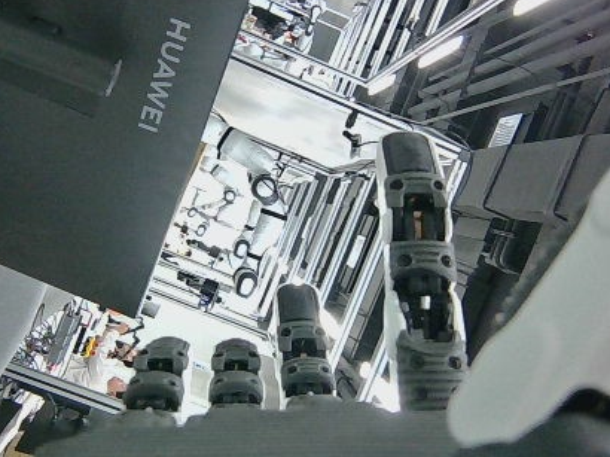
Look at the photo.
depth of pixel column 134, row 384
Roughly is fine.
I'd estimate 21 centimetres.
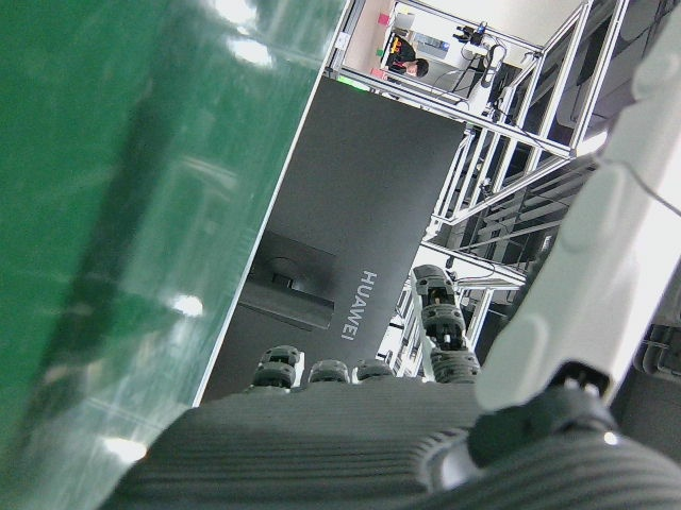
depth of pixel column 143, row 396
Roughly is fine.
I'd estimate 17 centimetres.
